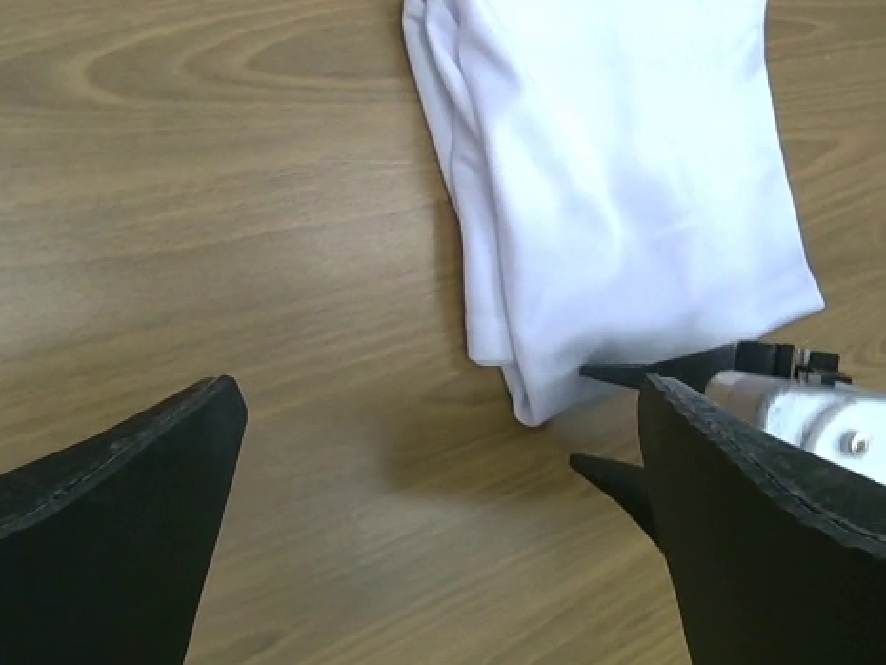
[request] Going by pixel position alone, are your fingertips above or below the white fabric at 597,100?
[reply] below
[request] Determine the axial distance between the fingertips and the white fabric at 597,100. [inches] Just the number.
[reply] 7.9
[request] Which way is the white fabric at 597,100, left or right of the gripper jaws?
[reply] right
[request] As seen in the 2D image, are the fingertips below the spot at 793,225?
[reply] yes
